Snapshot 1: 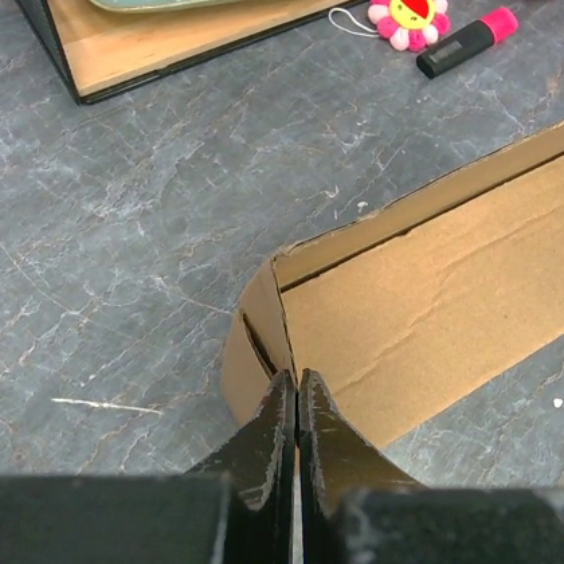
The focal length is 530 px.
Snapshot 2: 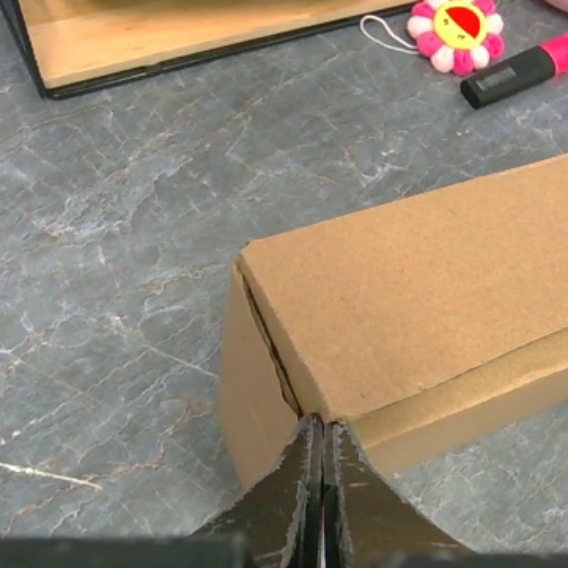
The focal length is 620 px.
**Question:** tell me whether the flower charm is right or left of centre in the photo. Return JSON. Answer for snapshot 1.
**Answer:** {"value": "right"}

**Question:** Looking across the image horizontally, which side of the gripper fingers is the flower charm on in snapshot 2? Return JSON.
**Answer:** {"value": "right"}

